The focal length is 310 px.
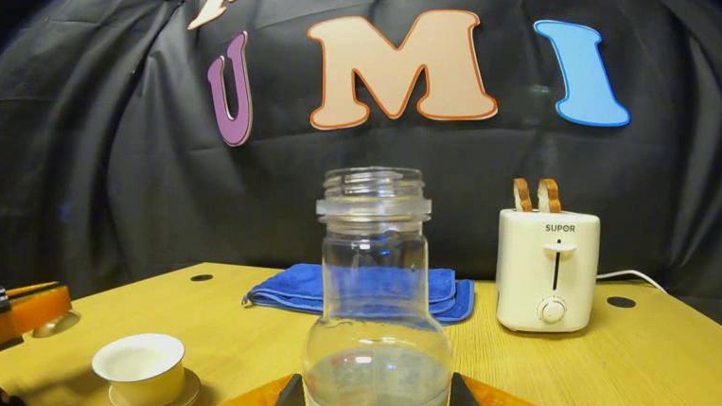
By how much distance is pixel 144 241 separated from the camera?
71.2 centimetres

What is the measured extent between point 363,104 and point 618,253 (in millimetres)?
609

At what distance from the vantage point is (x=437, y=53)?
20.56 inches

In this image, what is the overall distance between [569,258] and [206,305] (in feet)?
1.799

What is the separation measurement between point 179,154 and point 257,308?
0.630 metres

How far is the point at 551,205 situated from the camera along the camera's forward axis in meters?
0.355

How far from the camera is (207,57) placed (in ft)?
2.315

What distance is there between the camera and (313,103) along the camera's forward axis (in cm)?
62.2

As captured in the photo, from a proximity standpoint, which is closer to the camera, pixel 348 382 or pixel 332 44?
pixel 348 382

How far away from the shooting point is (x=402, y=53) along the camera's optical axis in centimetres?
54.6

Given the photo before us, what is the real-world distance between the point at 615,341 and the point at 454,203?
1.252ft

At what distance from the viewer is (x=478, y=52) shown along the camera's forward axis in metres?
0.495

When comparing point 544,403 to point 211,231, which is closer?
point 544,403

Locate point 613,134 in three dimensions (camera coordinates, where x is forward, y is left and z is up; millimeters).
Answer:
(410, -468, 177)

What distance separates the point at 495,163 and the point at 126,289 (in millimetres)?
852

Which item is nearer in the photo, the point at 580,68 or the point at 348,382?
the point at 348,382

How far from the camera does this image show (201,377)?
0.224 meters

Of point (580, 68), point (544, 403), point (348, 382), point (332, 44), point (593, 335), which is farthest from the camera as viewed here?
point (332, 44)

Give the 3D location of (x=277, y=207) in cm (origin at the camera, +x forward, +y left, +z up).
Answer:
(67.9, 19.2, -0.8)

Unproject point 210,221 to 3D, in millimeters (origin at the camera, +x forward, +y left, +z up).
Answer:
(761, 418, -44)

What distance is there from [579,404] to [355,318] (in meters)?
0.227

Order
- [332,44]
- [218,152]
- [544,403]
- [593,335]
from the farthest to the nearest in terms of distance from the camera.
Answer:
[218,152] > [332,44] > [593,335] > [544,403]

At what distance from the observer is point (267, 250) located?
0.707m
